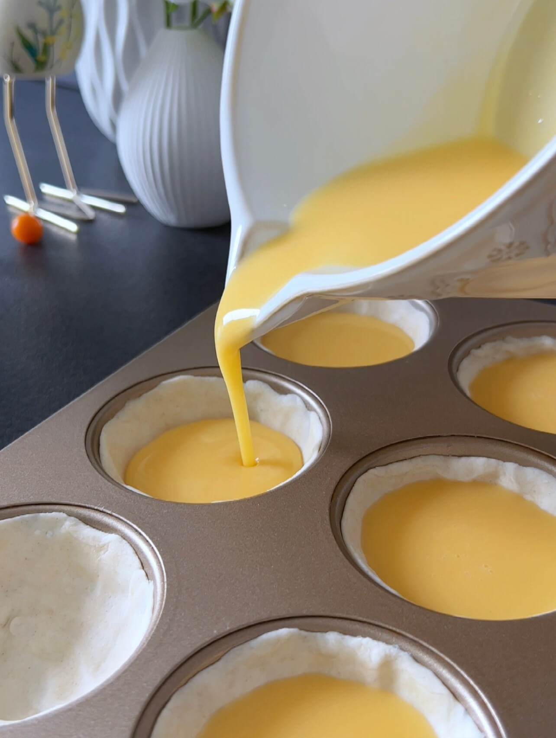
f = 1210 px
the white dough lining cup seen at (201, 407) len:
6.7 centimetres.
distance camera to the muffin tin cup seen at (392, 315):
42.5 centimetres.
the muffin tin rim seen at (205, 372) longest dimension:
7.3 centimetres.
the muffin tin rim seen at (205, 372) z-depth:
37.9 centimetres.
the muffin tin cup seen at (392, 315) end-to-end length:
6.5 centimetres.
